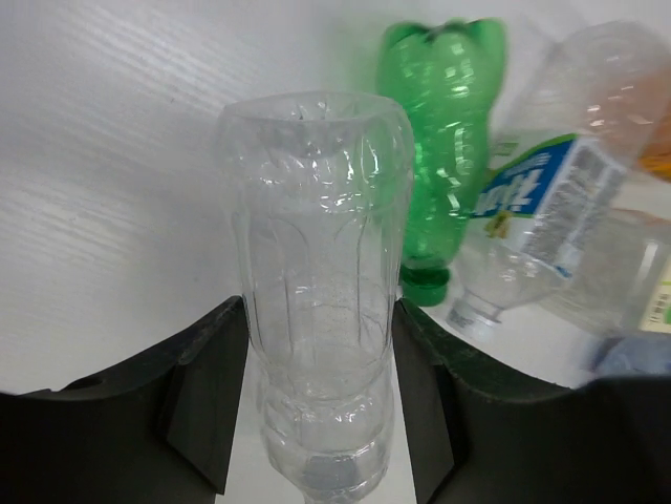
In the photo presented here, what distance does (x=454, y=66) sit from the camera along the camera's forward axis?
17.8cm

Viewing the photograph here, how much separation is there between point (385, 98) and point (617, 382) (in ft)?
0.595

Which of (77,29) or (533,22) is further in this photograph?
(533,22)

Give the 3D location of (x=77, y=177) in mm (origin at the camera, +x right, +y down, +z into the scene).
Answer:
(-127, -39, 197)

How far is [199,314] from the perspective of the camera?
23.8cm

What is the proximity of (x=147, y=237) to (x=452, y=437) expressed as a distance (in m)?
0.191

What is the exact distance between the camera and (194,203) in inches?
8.59

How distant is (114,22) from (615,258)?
0.297m

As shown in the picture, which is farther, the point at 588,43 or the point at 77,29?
the point at 588,43

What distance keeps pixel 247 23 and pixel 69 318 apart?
0.583 feet

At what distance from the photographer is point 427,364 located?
0.307 feet

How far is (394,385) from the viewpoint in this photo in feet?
0.989

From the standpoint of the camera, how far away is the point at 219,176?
0.717ft

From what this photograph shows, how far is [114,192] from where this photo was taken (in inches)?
8.05

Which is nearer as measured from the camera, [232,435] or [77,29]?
[232,435]

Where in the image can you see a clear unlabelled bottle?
(316, 242)

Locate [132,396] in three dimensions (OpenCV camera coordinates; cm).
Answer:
(-3.2, 2.1, 6.3)

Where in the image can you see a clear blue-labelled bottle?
(545,201)

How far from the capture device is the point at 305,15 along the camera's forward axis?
20.8cm

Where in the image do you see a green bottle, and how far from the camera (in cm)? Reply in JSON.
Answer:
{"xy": [435, 138], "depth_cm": 19.6}
